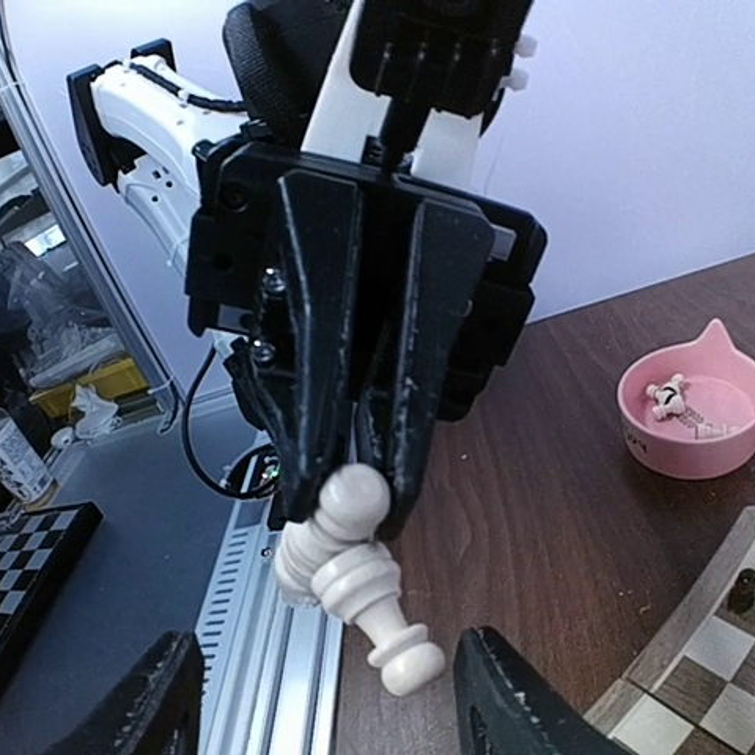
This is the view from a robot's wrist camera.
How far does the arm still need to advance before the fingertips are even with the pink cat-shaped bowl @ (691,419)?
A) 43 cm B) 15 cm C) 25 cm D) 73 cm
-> C)
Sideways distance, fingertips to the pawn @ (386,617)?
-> right: 1 cm
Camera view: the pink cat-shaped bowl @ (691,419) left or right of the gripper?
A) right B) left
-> A)
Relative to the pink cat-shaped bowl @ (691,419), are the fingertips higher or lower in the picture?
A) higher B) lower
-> B)
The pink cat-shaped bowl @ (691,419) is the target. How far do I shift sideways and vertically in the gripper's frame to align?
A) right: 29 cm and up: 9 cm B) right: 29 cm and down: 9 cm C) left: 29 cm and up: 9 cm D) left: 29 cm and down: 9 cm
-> B)
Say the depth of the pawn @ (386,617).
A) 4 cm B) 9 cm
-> B)
